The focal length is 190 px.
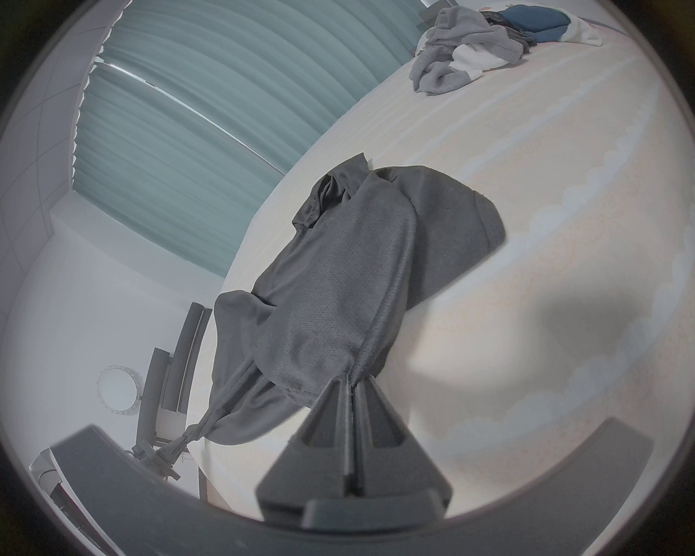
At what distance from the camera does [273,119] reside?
1.03 meters

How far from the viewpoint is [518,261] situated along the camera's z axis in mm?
76

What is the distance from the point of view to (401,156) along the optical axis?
198 mm

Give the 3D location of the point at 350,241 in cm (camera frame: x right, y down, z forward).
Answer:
(0.2, -2.2, 11.2)

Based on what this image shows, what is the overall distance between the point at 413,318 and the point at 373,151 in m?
0.27

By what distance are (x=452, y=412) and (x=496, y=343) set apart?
3.8 centimetres

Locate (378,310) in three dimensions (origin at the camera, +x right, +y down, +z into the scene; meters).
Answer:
(0.017, 0.017, 0.098)

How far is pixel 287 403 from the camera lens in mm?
141

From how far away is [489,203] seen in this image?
9.1 cm

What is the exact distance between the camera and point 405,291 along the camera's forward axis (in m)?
0.10

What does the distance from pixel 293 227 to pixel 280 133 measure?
4.194ft

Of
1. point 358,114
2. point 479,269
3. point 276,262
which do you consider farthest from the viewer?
point 358,114

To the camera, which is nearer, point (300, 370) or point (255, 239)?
point (300, 370)

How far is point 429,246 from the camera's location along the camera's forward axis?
101mm

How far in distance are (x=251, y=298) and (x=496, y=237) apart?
32.3cm

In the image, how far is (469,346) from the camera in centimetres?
7.9

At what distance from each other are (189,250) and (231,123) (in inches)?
60.03

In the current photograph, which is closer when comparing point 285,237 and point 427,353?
point 427,353

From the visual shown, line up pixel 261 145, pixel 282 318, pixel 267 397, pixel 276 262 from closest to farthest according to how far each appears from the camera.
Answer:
pixel 282 318 → pixel 267 397 → pixel 276 262 → pixel 261 145

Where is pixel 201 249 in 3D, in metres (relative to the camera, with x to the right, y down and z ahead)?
(-1.697, -0.327, 1.821)

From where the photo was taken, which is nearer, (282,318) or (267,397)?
(282,318)

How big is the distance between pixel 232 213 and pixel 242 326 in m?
1.70

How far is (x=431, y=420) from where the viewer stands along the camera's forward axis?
0.07 meters
